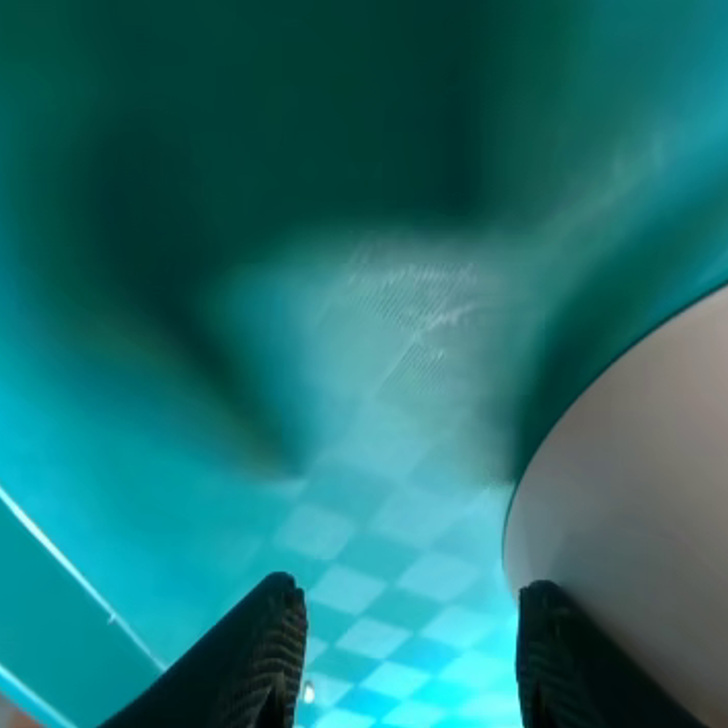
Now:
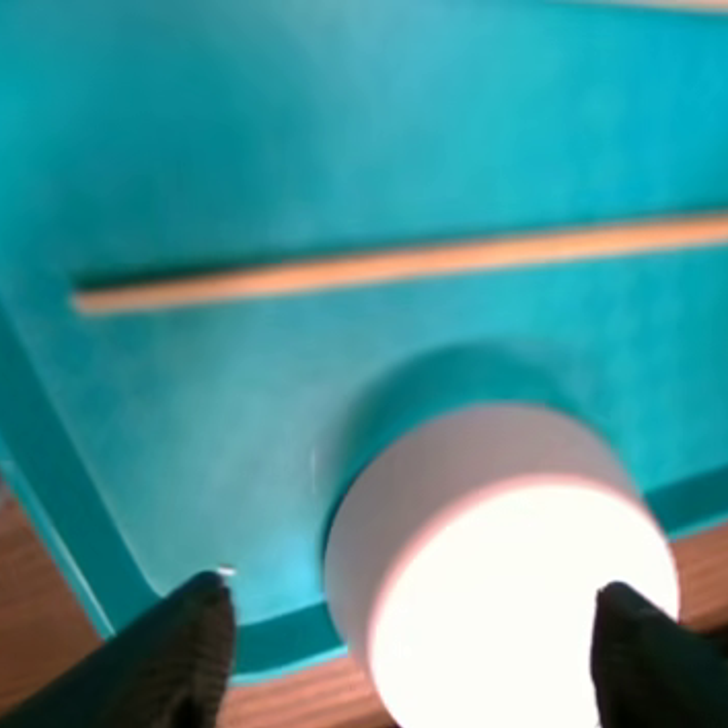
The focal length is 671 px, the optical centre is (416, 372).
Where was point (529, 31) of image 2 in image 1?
out of view
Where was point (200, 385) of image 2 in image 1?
[287, 553]
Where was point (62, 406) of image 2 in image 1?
[81, 570]
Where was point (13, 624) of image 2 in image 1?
out of view
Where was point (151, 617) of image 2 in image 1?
on the gripper
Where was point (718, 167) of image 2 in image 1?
out of view
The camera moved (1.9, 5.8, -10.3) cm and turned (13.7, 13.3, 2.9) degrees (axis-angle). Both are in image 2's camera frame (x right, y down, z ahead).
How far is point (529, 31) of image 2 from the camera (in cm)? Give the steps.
Same point in image 1: out of view, so can't triangulate
Estimated depth ≈ 18.4 cm
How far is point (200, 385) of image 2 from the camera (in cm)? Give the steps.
Same point in image 1: (287, 553)
Lens distortion: small
Without the rotation = (287, 553) rotated by (-13.7, -13.3, -2.9) degrees = (106, 777)
Parallax in y = 777 - 385 = 392 px
Pixels from centre = 777 - 372 = 405 px
Depth = (focal length × move down - pixels from centre × move ahead) / parallax = (671 × 5.8 - 405 × (-10.3)) / 392 = (3891.8 - (-4171.5)) / 392 = 8063.3 / 392 = 20.6 cm
